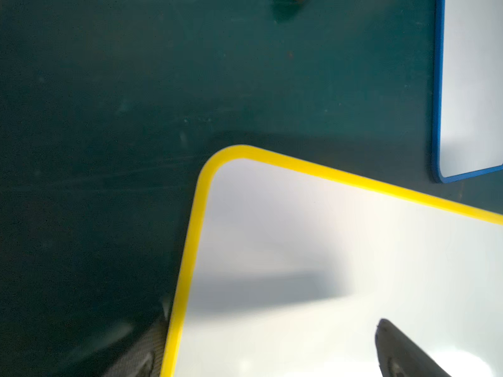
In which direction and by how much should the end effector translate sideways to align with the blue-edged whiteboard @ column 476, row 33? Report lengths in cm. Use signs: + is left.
-21
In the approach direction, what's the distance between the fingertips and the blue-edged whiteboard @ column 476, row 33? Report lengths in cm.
20
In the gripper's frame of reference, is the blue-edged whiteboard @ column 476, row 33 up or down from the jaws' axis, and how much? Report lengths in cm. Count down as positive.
-13
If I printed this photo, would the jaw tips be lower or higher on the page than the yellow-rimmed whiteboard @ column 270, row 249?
lower
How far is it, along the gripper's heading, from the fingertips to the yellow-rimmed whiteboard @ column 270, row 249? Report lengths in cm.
3
